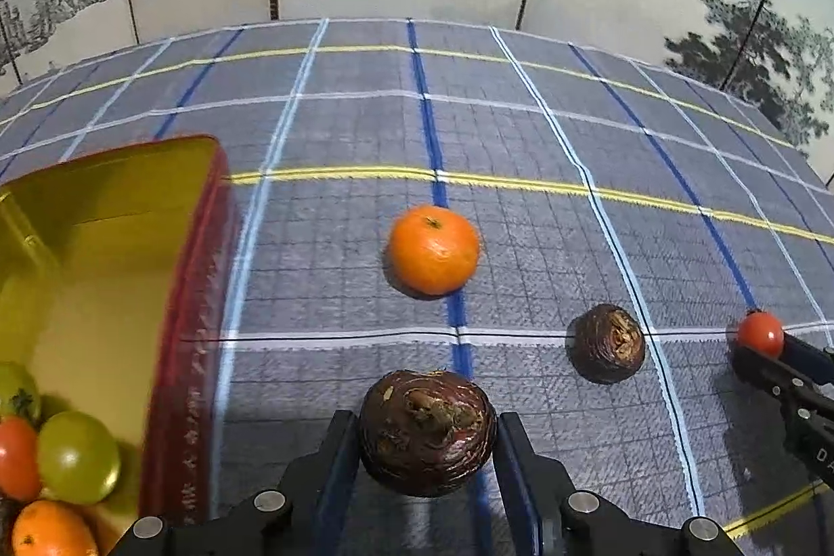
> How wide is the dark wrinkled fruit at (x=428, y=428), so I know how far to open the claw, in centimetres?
roughly 4 cm
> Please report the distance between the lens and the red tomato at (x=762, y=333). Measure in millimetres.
roughly 175 mm
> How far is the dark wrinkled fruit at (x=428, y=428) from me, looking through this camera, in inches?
roughly 4 in
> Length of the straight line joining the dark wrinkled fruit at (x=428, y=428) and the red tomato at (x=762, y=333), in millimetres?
roughly 201 mm
